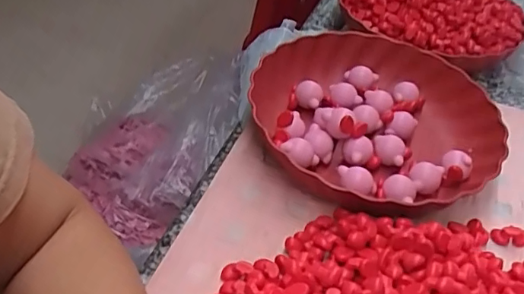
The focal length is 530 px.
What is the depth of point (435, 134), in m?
0.50
